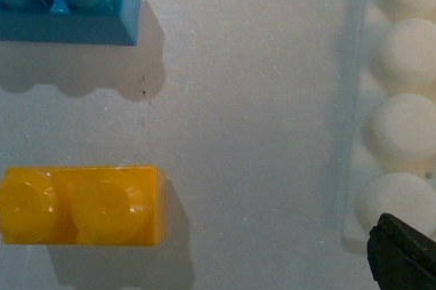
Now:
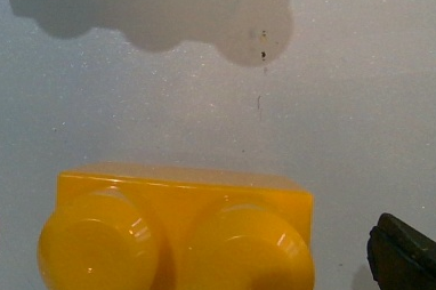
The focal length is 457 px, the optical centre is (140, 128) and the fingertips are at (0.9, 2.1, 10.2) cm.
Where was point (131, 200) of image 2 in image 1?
[49, 177]
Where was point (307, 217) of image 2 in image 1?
[153, 180]
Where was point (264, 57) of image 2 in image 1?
[147, 94]
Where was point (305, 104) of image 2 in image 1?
[175, 123]
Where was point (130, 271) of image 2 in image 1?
[42, 210]
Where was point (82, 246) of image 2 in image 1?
[13, 197]
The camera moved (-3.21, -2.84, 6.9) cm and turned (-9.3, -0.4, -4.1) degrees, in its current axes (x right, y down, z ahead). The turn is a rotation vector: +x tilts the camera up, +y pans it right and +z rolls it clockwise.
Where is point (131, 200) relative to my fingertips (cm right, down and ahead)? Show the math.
In image 1: (49, 177)
Lens distortion: small
Without the rotation = (49, 177) rotated by (9.3, 0.4, 4.1) degrees = (52, 96)
Shift in y = 96 - 200 = -104 px
Pixels from centre = 96 - 128 = -32 px
Depth = (focal length * move down - pixels from centre * move ahead) / shift = (457 * (-2.84) - (-32) * 6.9) / (-104) = (-1297.88 - (-220.8)) / (-104) = -1077.08 / (-104) = 10.4 cm
Right of the camera = (x - centre x) * depth / focal length = (131 - 140) * 10.4 / 457 = -0.2 cm
Down from the camera = (y - centre y) * depth / focal length = (200 - 128) * 10.4 / 457 = 1.6 cm
Offset = (right, down, depth) - fingertips = (-0.2, 1.6, 10.4) - (0.9, 2.1, 10.2) = (-1.1, -0.5, 0.2) cm
Between the fingers? yes
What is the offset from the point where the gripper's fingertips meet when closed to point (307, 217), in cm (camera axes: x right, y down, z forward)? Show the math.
In image 1: (153, 180)
Lens distortion: small
Without the rotation = (153, 180) rotated by (9.3, 0.4, 4.1) degrees = (155, 107)
Shift in x = 155 - 307 = -152 px
Pixels from centre = 155 - 140 = 15 px
Depth = (focal length * move right - pixels from centre * move ahead) / shift = (457 * (-3.21) - 15 * 6.9) / (-152) = (-1466.97 - 103.5) / (-152) = -1570.47 / (-152) = 10.3 cm
Right of the camera = (x - centre x) * depth / focal length = (307 - 140) * 10.3 / 457 = 3.8 cm
Down from the camera = (y - centre y) * depth / focal length = (217 - 128) * 10.3 / 457 = 2.0 cm
Offset = (right, down, depth) - fingertips = (3.8, 2.0, 10.3) - (0.9, 2.1, 10.2) = (2.9, -0.1, 0.1) cm
Between the fingers? maybe
